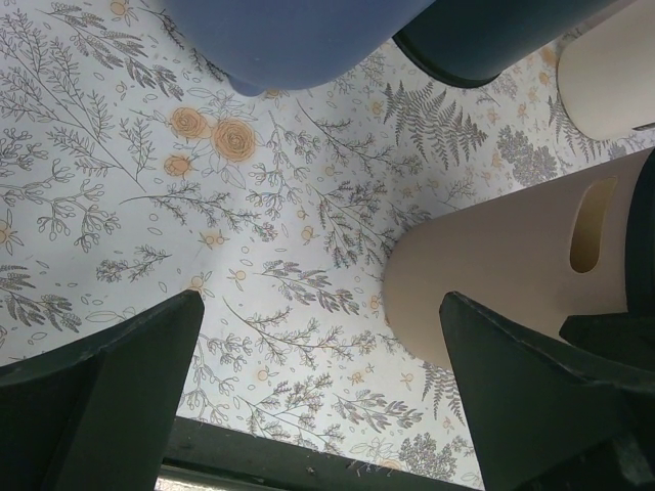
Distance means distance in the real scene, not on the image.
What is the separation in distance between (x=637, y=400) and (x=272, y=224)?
0.326 meters

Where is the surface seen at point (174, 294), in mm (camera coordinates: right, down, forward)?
(-126, 35, 322)

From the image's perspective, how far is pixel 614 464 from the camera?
6.4 centimetres

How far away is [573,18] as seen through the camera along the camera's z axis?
377 mm

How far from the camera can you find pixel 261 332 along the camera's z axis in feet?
1.152

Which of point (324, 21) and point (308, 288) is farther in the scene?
point (308, 288)

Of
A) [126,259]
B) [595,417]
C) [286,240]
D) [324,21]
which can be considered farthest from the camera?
[286,240]

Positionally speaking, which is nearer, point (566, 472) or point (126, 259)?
point (566, 472)

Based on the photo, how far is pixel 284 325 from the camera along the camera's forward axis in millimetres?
361

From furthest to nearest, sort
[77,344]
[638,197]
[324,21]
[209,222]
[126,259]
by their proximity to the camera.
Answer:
[209,222], [126,259], [324,21], [638,197], [77,344]

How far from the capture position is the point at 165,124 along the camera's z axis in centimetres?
33.0

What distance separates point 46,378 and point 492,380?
0.332 ft

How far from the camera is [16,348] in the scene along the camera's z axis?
0.273 metres

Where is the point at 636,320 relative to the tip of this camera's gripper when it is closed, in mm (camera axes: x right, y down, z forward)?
(144, 13, 31)

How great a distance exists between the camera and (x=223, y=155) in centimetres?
35.0

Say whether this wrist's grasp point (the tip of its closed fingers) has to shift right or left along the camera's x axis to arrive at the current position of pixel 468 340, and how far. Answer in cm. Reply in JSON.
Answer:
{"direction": "right", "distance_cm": 4.7}

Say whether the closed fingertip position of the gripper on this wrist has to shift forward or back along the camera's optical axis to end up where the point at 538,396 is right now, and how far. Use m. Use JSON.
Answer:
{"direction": "back", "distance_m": 0.066}

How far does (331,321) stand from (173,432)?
0.163 m

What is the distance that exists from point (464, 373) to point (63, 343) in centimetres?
28.6

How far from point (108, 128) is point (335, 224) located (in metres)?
0.210

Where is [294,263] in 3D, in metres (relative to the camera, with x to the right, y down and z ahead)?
(-0.033, 0.011, 0.371)

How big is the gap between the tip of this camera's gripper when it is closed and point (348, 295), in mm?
246

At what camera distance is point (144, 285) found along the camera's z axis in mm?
313

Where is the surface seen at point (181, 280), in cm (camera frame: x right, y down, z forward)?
(-12.1, 2.4, 32.5)

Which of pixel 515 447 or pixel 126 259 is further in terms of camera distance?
pixel 126 259

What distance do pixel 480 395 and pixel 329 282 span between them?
27.4cm

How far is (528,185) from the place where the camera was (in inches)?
20.85
